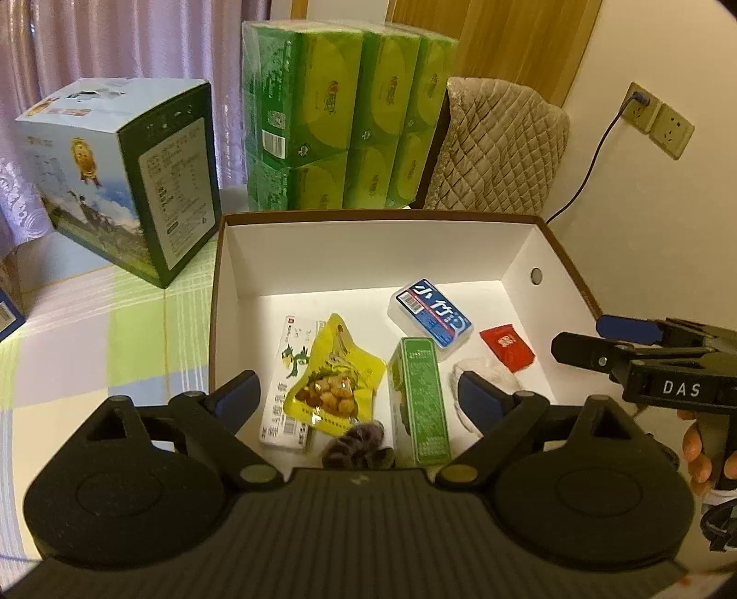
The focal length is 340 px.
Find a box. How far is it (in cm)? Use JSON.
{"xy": [121, 155], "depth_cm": 21.8}
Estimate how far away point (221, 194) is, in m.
0.47
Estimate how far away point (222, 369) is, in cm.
21.8
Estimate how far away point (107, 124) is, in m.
0.21
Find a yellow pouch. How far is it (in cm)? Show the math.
Location: (334, 394)
Edges: (308, 363), (374, 395)
Apparent size = √((374 − 308)² + (395 − 363)²) = 73 px
Real size ≈ 6.5 cm
Depth = focal length × real size / apparent size = 340 × 6.5 / 73 = 30.3 cm
